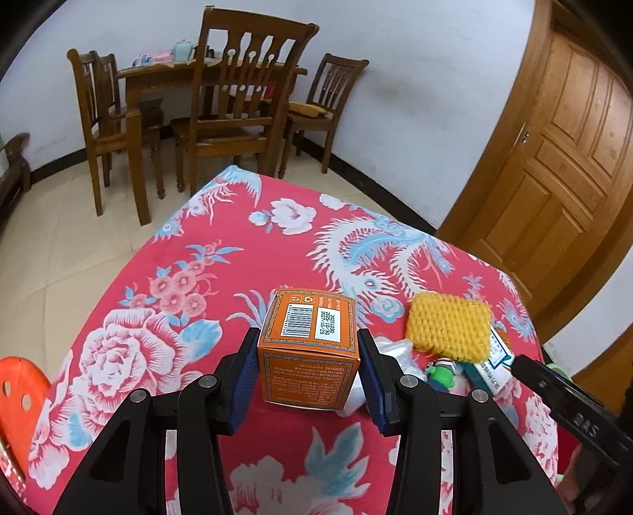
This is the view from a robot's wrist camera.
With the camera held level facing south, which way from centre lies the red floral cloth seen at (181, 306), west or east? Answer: East
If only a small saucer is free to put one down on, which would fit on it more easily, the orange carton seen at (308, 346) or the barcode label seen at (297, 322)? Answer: The barcode label
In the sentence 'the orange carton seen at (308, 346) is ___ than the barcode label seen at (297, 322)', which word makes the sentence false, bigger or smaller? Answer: Smaller
